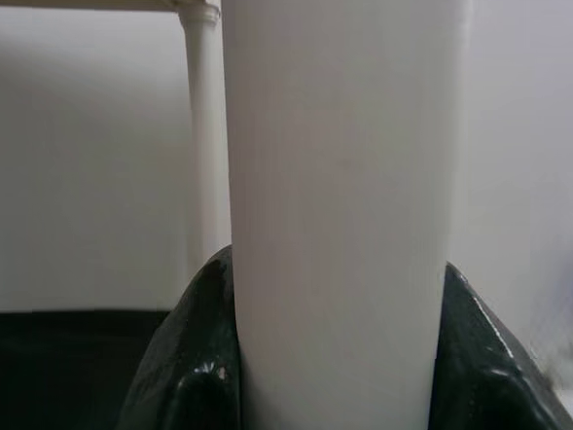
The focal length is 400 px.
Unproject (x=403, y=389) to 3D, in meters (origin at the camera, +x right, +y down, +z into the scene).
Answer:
(0.018, 0.027, 0.061)

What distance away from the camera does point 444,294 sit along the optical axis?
0.065 metres

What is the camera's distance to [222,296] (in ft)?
0.212

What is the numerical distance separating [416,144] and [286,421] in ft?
0.151

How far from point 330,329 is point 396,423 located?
0.019 meters

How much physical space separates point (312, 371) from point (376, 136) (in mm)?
36

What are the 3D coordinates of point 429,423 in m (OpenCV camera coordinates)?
(0.023, 0.033, 0.063)

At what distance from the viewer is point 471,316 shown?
0.201ft

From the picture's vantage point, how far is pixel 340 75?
55 millimetres

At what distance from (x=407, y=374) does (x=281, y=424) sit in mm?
21

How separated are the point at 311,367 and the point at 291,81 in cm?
4.2

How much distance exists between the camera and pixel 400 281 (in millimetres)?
58

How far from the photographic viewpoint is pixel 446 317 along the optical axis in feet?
0.205

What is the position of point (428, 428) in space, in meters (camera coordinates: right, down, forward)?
(0.023, 0.034, 0.063)

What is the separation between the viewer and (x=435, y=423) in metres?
0.062

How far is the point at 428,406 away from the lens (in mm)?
64

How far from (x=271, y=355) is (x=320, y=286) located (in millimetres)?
13

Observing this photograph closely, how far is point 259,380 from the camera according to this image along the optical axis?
6.1cm
